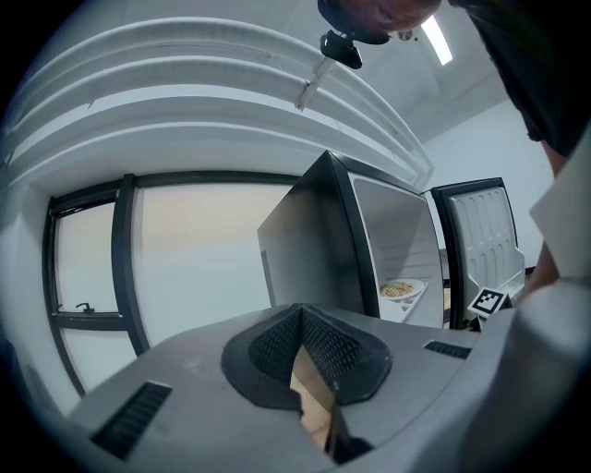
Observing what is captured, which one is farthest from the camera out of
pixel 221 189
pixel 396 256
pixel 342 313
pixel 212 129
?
pixel 221 189

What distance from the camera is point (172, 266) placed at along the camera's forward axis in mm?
631

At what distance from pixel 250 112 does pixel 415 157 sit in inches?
81.63

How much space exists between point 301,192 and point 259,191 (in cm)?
90.7

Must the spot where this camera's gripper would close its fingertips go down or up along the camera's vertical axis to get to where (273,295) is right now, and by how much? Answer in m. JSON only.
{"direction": "down", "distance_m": 0.103}

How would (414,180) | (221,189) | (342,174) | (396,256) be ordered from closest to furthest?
(342,174)
(396,256)
(221,189)
(414,180)

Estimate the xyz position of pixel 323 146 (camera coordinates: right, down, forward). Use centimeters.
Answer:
(20.8, -73.1, 101.6)

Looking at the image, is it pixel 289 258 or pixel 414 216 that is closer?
pixel 289 258

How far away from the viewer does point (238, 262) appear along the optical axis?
81.6 centimetres

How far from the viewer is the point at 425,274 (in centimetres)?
33.2

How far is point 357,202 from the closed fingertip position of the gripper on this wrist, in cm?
10.4

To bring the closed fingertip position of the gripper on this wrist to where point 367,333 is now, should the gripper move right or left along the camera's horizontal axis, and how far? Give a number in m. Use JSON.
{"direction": "right", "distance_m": 0.029}

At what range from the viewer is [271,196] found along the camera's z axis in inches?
40.53

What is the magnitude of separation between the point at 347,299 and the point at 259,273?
0.807m

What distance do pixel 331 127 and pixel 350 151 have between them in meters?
0.365

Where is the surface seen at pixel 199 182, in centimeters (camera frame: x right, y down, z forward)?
(-67.2, -36.4, 79.8)

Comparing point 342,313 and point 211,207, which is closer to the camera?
point 342,313

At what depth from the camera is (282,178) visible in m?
1.084

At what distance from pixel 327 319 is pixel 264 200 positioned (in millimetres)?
1006

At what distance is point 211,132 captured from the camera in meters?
0.596

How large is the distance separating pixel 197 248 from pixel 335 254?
86.4cm

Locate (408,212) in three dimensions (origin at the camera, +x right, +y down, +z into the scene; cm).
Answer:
(33.5, -7.3, 35.7)

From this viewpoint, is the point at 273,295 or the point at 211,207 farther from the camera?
the point at 211,207

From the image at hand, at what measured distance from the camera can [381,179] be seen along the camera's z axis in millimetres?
177

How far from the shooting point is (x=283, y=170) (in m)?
1.032

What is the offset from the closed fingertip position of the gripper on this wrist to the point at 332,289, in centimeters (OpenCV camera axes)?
(3.0, 0.6, 3.7)

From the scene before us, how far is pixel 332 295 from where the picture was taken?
0.147 metres
